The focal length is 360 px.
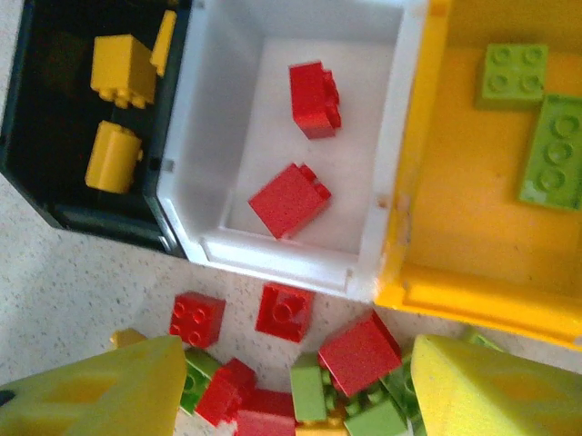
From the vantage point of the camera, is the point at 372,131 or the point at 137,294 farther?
the point at 137,294

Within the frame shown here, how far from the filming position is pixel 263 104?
0.851 ft

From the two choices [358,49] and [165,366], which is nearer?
[165,366]

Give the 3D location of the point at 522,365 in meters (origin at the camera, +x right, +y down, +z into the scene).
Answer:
(0.046, 0.029, 0.071)

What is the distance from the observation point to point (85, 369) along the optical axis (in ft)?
0.235

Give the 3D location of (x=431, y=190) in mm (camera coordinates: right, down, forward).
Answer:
(88, -20, 226)

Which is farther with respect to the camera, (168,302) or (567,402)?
(168,302)

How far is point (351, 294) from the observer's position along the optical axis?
0.673 feet

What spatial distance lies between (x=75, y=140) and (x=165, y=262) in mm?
113

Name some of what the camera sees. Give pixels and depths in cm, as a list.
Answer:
- yellow bin [473,291]: 18.2 cm
- black bin [55,204]: 25.3 cm
- white bin [273,254]: 21.0 cm

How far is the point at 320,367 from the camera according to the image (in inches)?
8.53

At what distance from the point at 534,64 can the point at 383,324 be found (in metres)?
0.176

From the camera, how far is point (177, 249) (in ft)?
0.763

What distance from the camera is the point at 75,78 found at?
0.254 metres

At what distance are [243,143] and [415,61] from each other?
0.445ft

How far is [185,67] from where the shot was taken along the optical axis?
0.190 metres

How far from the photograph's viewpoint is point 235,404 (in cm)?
22.9

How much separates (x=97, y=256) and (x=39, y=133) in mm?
106
